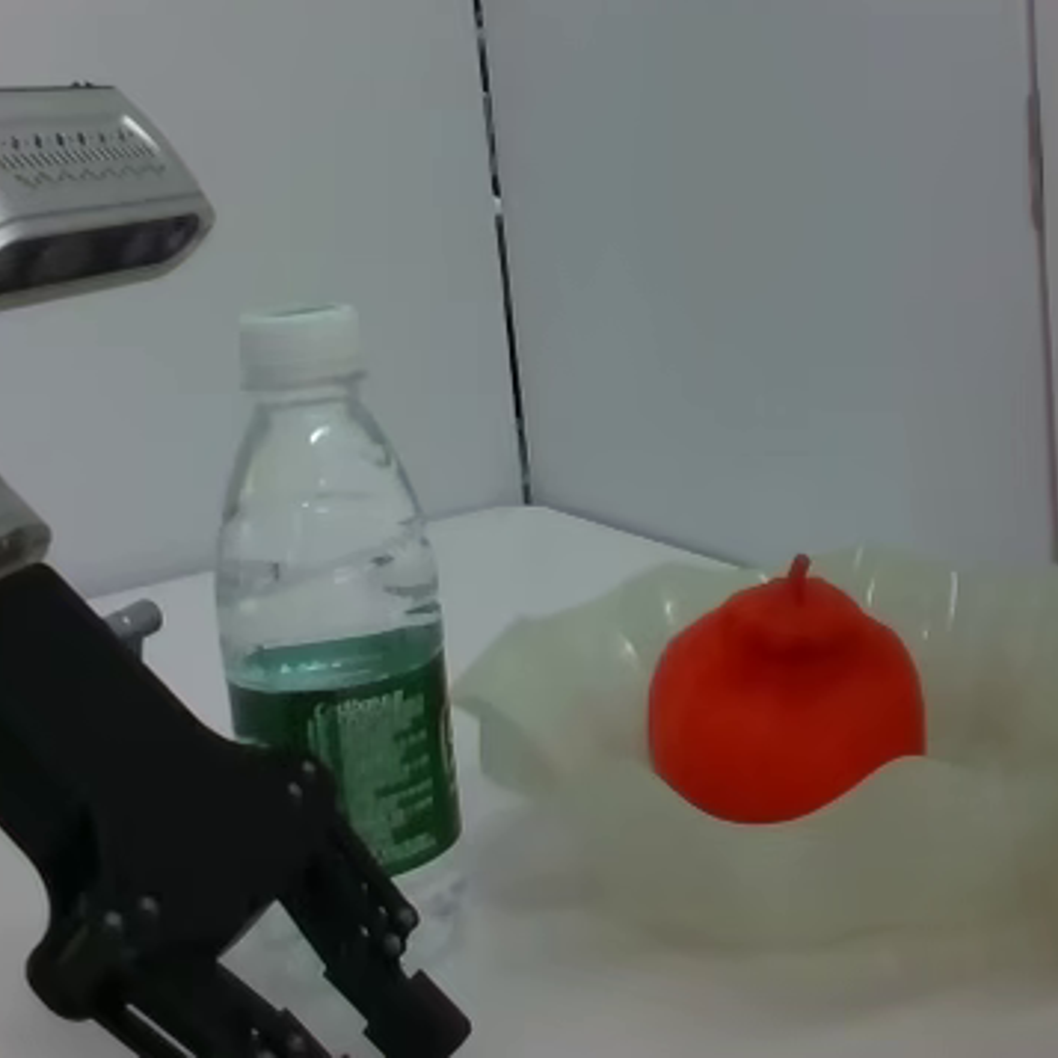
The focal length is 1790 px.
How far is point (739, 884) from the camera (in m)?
0.463
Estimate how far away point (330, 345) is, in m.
0.472
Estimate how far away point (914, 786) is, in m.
0.434
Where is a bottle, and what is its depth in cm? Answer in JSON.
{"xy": [324, 561], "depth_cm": 47.1}
